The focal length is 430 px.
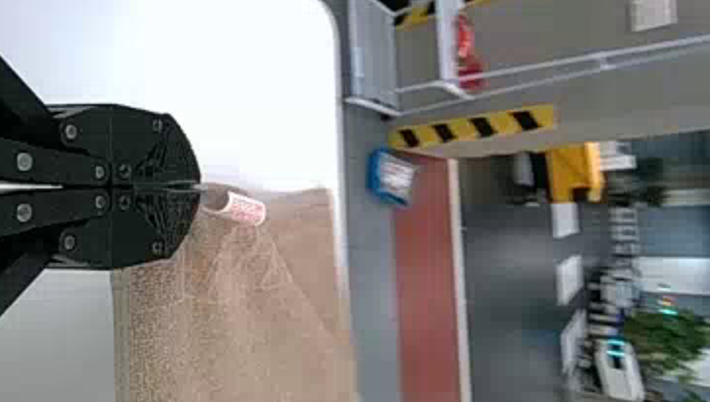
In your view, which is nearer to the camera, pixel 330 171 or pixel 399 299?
pixel 330 171

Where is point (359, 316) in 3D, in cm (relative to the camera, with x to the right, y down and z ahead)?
(2.0, 52.6, 195.4)

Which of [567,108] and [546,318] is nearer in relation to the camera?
[567,108]

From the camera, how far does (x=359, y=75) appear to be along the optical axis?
1.904 metres

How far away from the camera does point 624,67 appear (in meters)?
1.616

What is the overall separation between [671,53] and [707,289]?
14.232m

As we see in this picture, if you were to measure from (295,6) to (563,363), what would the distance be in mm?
6564

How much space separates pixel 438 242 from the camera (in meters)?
2.738

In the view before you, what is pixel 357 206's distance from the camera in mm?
1975

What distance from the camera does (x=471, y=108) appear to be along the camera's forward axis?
194.2 cm

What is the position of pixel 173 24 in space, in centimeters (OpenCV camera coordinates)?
(-14.9, -14.5, 33.7)

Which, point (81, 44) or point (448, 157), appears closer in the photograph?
point (81, 44)

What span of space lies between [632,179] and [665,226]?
1.660m

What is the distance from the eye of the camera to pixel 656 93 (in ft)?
5.167

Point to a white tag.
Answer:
[244, 206]

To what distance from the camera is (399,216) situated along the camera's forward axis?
233.0 cm

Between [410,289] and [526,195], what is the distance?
284.7cm

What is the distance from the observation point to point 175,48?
337 mm
